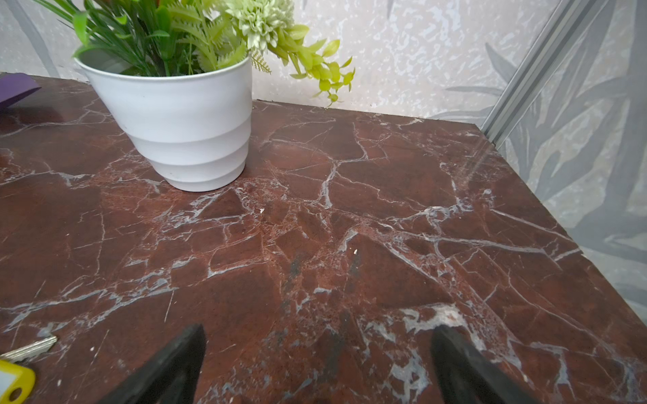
1. please estimate depth for the spot at pixel column 65, row 28
Answer in a sentence.
The spot at pixel column 65, row 28 is at a depth of 35.6 centimeters.
2. Give the 3D distance separating the spot at pixel column 285, row 123 and the spot at pixel column 65, row 28. Answer in a sentence.
The real-world distance between the spot at pixel column 285, row 123 and the spot at pixel column 65, row 28 is approximately 38.7 centimeters.
3. How far off is the spot at pixel column 345, row 390 from whoever took this picture? Answer in a sentence.
The z-distance from the camera to the spot at pixel column 345, row 390 is 14.6 centimeters.
4. I want to know how far the spot at pixel column 345, row 390 is from the spot at pixel column 233, row 281. Answer in a sentence.
Going straight from the spot at pixel column 345, row 390 to the spot at pixel column 233, row 281 covers 10.9 centimeters.
5. What distance separates the spot at pixel column 504, row 91 from the camera? Answer in a sentence.
The scene depth at the spot at pixel column 504, row 91 is 41.1 centimeters.
